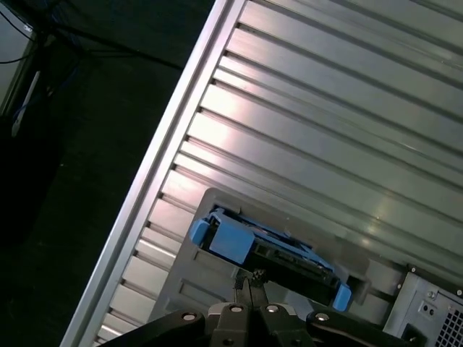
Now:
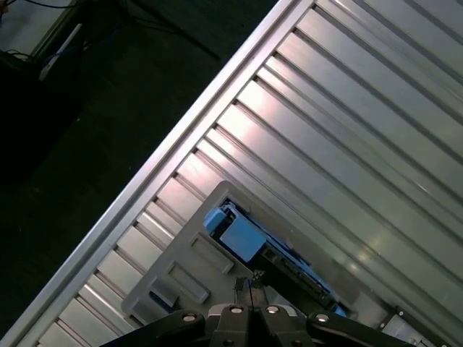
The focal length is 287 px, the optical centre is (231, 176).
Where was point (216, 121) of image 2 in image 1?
[187, 133]
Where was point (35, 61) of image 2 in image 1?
[4, 119]
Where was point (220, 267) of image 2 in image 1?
[227, 273]
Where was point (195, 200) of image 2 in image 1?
[187, 214]
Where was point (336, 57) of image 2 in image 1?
[285, 40]
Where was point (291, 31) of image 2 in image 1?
[235, 27]
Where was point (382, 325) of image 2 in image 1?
[399, 286]
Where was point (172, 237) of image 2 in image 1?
[174, 256]
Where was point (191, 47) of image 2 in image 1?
[152, 65]
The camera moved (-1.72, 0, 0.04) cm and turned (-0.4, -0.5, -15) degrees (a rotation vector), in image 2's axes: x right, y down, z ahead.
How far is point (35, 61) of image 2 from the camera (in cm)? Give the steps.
Same point in image 1: (4, 119)
Lens distortion: small
Without the rotation = (4, 119) rotated by (0.4, 0.5, 15) degrees = (30, 61)
Parallax in x = 30 - 35 = -5 px, too small to triangulate
Depth by eye ≈ 106.5 cm
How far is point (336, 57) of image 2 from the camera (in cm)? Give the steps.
Same point in image 1: (285, 40)
Lens distortion: small
Without the rotation = (285, 40) rotated by (0.4, 0.5, 15) degrees = (322, 56)
Parallax in x = 322 - 336 = -14 px
Pixels from centre = 322 - 231 = 91 px
Depth = (focal length · move right - pixels from centre · move ahead) / parallax = (287 · (-1.72) - 91 · 0.04) / (-14) = (-493.64 - 3.64) / (-14) = -497.28 / (-14) = 35.5 cm
